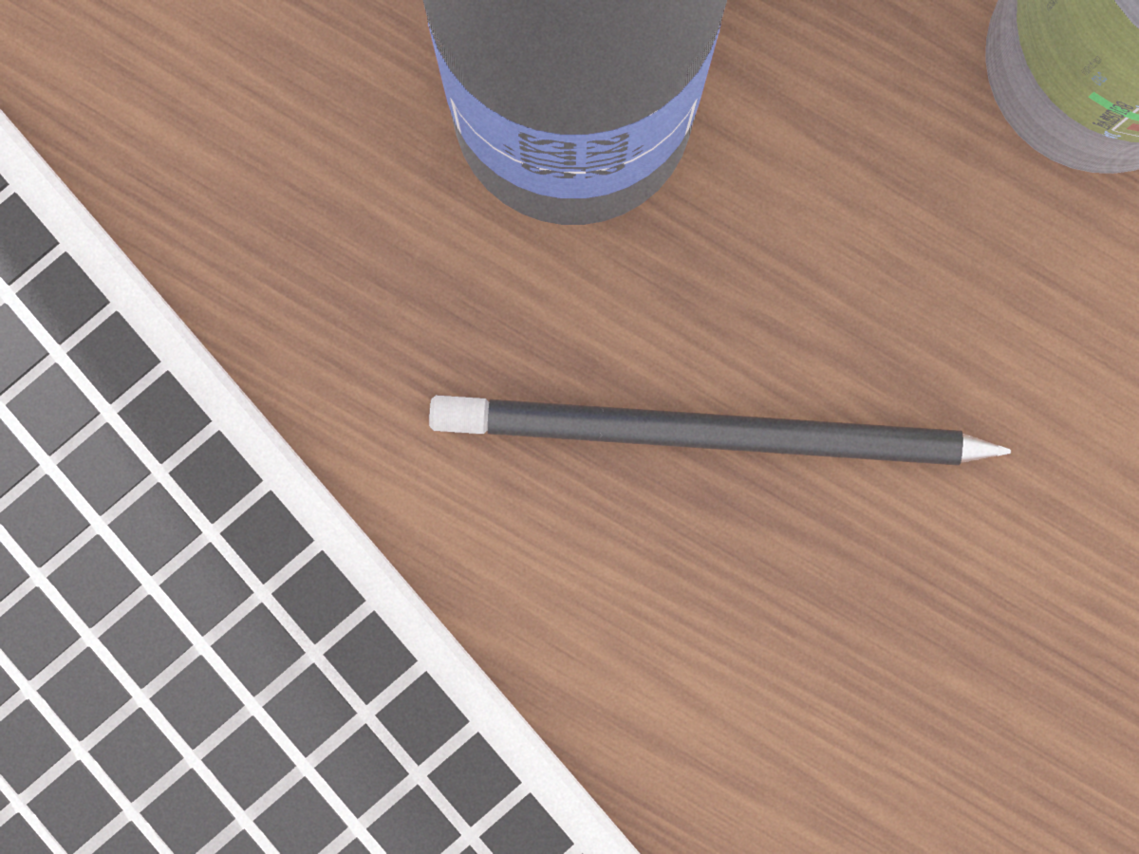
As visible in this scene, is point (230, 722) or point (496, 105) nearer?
point (496, 105)

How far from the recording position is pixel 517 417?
0.557 metres

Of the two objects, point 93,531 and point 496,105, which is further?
point 93,531

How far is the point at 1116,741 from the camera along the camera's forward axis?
56.0 centimetres

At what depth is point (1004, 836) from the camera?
558 mm

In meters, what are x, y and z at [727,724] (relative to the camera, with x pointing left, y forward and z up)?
(-0.039, 0.560, -0.073)

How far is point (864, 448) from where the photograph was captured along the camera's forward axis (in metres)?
0.557

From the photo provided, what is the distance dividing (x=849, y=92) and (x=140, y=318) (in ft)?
0.601

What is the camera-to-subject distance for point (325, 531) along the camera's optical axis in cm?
54.9

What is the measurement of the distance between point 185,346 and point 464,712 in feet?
0.363

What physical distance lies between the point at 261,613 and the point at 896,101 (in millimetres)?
201

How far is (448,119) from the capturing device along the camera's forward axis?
57.0 cm

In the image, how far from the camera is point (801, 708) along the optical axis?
561mm

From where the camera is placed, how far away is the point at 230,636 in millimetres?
545

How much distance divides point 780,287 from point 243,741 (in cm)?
17.1

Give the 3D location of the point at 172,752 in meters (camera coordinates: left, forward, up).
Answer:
(0.094, 0.543, -0.077)

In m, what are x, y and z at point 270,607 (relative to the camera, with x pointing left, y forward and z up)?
(0.071, 0.548, -0.043)

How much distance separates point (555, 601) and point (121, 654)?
0.105 meters

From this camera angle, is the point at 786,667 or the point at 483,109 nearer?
the point at 483,109

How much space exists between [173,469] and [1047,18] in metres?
0.228

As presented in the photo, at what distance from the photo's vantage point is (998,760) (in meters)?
0.560
